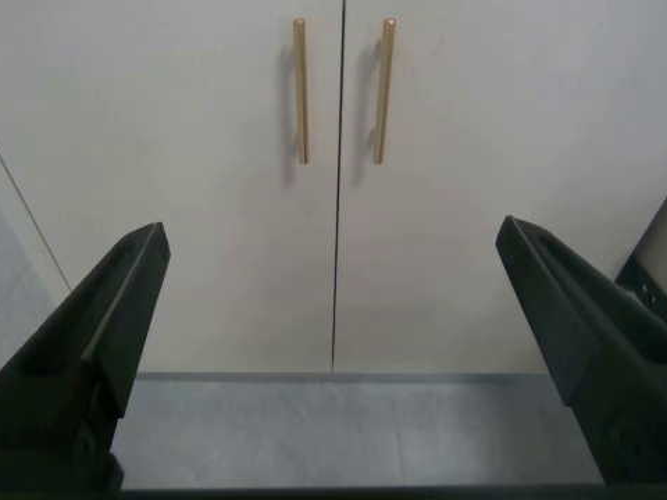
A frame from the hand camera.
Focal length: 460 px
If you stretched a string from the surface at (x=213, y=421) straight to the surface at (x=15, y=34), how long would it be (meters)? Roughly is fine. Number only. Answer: 0.69
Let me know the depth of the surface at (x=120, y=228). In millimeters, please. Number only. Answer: 558
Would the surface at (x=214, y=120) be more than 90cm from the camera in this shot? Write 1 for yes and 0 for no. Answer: 0
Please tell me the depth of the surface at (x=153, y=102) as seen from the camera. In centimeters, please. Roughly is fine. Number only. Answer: 45
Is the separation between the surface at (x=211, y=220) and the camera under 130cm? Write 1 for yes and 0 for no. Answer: 1
